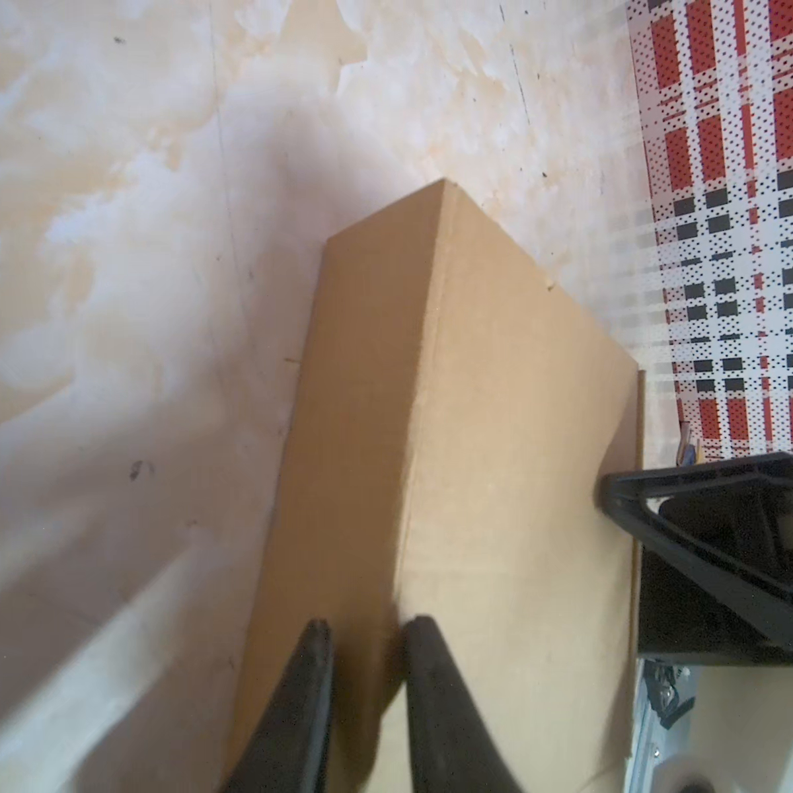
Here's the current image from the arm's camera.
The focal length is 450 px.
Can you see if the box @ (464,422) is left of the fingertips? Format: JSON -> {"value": false}
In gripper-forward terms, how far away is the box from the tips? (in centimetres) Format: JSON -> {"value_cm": 4.1}
